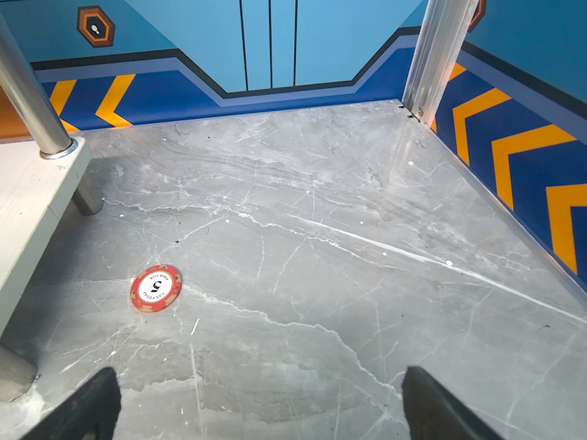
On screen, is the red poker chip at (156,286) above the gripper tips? yes
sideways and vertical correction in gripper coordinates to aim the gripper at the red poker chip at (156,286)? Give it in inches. left by 3.2 in / down by 2.5 in
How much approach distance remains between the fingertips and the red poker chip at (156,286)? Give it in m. approximately 0.122 m
